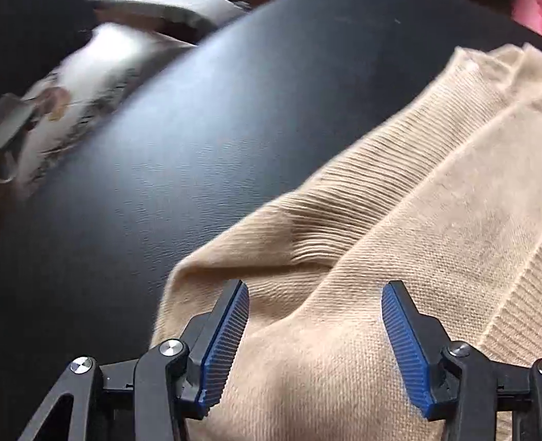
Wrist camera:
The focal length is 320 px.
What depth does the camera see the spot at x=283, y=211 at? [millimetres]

Approx. 185 mm.

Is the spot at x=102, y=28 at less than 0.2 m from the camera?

No.

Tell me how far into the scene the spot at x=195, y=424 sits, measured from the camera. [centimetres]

Approx. 14.6 cm.

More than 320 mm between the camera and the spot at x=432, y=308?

No.

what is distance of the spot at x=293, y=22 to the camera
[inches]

Approx. 12.6 in.

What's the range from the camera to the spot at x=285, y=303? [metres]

Approx. 0.172 m.

